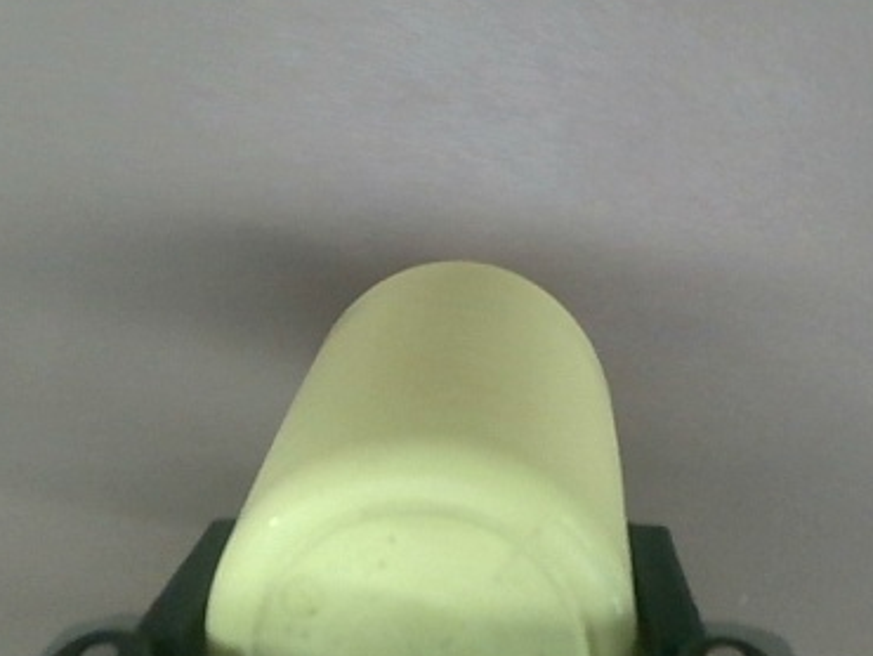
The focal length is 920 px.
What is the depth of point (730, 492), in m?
0.249
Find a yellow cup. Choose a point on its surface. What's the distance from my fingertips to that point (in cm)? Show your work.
Where the fingertips would meet: pixel (446, 569), depth ≈ 16.4 cm
Yellow cup: pixel (423, 621), depth ≈ 12.5 cm
Forward = object depth - fingertip depth = 12.5 - 16.4 = -3.9 cm
Right of the fingertips ≈ -0.1 cm
Down from the fingertips ≈ -0.7 cm
Straight-line distance = √(forward² + right² + down²) = √((-3.9)² + (-0.1)² + (-0.7)²) = 4.0 cm
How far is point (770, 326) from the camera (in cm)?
24.6
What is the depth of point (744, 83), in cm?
24.2
